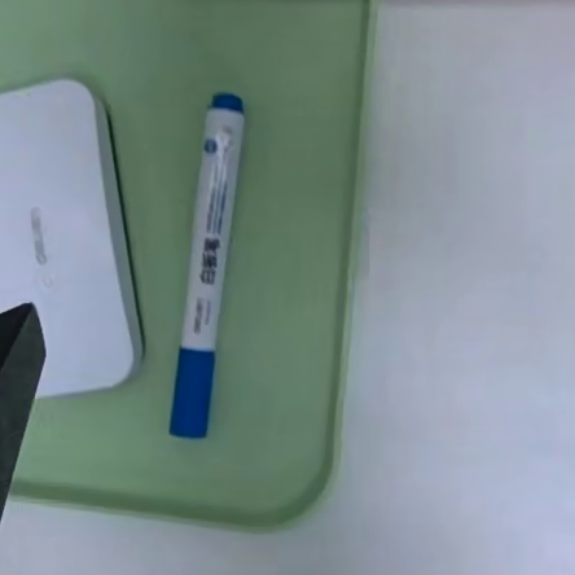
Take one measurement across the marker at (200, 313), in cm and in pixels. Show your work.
True span ≈ 14.4 cm
Opposite edges: (186, 436), (227, 93)
Apparent span = sqrt((227 - 186)^2 + (436 - 93)^2) = 345 px
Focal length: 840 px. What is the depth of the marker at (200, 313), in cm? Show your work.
Distance from the camera = focal length * true span / apparent span = 840 * 14.4 / 345 = 35.1 cm
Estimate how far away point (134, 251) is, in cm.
37.4
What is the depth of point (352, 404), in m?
0.36
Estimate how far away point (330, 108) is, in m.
0.35
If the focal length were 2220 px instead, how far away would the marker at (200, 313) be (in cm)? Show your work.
Distance from the camera = focal length * true span / apparent span = 2220 * 14.4 / 345 = 92.7 cm
